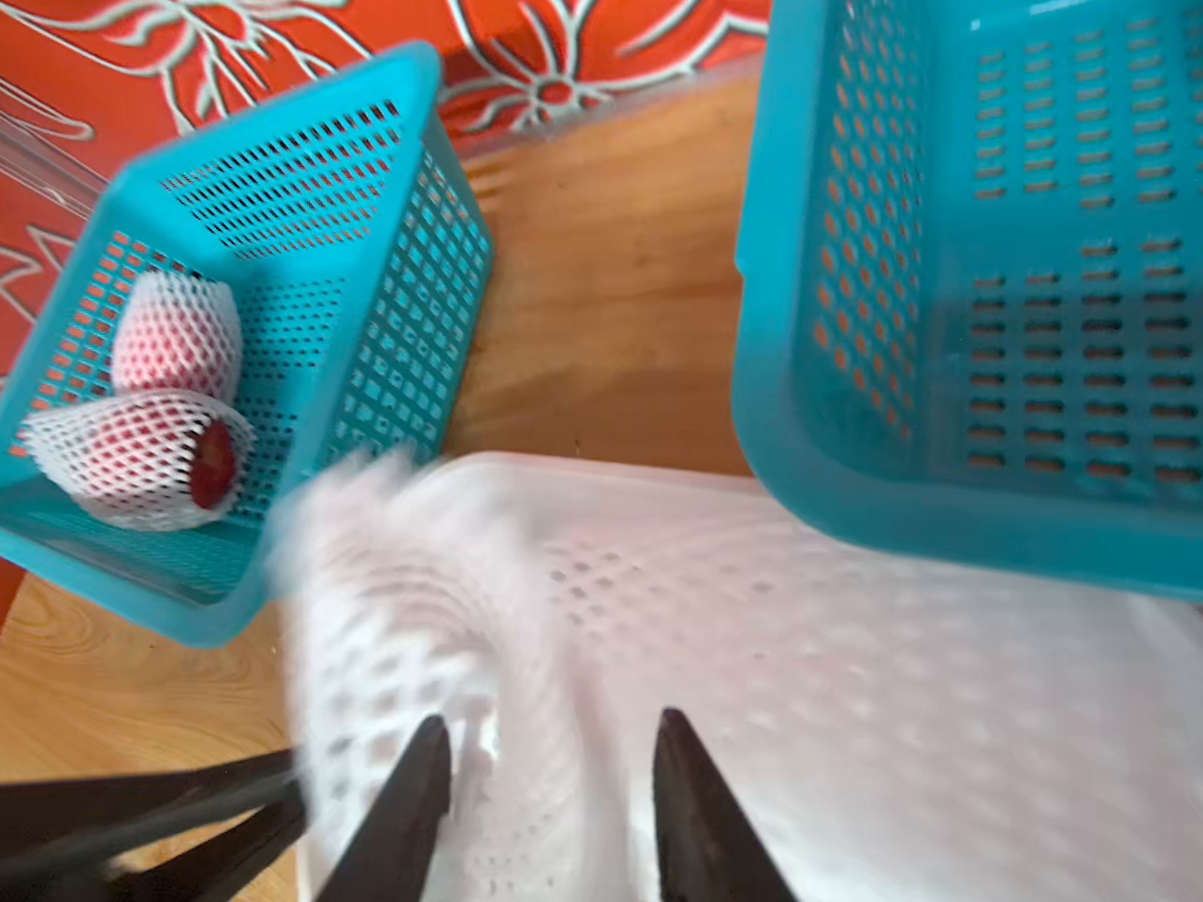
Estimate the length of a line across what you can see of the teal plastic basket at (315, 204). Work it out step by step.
Physical size ~ 26.8 cm
Edges: (119, 613), (414, 44)
Size in the image = sqrt((414 - 119)**2 + (613 - 44)**2) = 641 px
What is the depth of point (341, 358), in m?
0.243
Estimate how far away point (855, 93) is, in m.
0.190
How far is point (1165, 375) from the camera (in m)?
0.186
